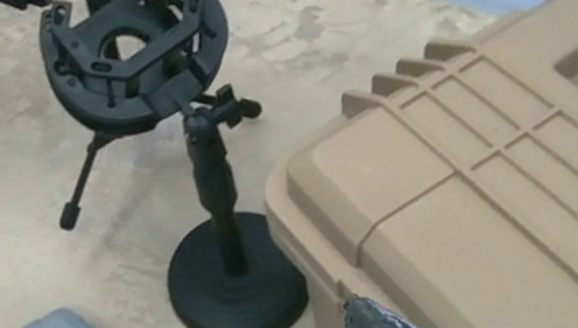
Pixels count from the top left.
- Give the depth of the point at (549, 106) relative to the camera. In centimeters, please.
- 34.7 cm
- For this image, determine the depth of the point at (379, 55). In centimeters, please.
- 67.9 cm
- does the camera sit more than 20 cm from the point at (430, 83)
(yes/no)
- Yes
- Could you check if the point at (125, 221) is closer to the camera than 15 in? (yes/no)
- No
